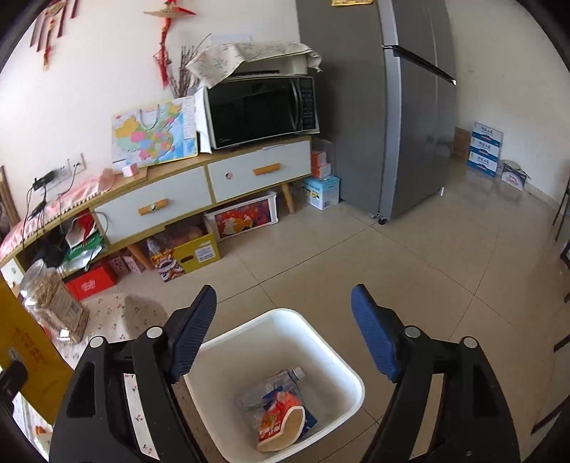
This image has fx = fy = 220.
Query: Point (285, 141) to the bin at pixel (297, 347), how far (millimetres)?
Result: 797 mm
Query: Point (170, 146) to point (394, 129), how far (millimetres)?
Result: 929 mm
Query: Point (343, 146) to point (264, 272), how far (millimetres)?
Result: 710 mm
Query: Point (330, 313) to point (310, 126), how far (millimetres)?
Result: 751 mm
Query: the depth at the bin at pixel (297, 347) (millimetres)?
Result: 398 mm
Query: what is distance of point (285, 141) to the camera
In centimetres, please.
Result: 89.3 cm
